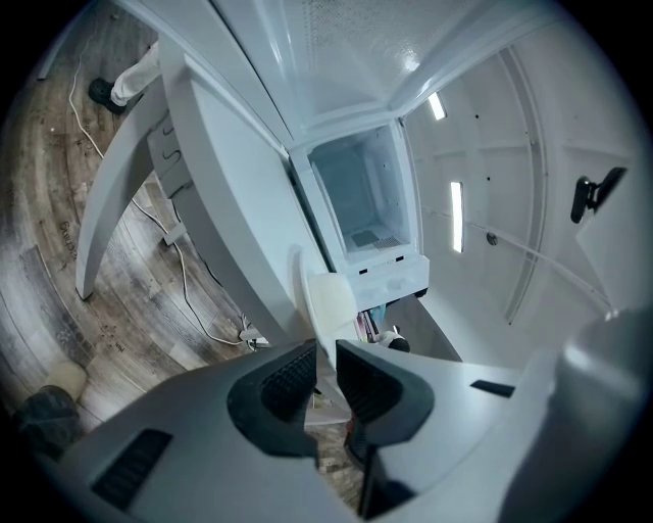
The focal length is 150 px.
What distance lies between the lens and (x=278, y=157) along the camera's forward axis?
0.242 metres

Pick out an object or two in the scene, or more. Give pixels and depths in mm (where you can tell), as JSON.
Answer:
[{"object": "open microwave", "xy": [366, 203], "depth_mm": 540}, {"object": "bowl", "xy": [330, 303]}]

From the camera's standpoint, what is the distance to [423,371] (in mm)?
53

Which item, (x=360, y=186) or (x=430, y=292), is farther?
(x=430, y=292)

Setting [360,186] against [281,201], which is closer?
[281,201]

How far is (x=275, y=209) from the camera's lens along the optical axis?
152 millimetres

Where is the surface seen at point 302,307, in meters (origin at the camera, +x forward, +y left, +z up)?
(0.127, 0.019, -0.038)

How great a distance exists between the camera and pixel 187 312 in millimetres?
632

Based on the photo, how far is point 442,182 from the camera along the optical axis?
2822 mm

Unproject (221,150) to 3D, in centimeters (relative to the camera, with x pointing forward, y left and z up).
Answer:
(7.0, 6.2, 6.8)

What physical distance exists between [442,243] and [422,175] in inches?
73.44

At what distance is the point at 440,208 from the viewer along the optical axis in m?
3.187

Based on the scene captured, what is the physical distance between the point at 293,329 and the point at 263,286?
0.054 m

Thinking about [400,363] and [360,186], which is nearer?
[400,363]

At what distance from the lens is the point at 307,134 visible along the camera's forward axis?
20.0 cm

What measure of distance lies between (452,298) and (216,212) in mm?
3905

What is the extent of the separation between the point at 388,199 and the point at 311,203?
28.2 cm

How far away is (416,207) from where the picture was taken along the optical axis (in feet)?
1.021
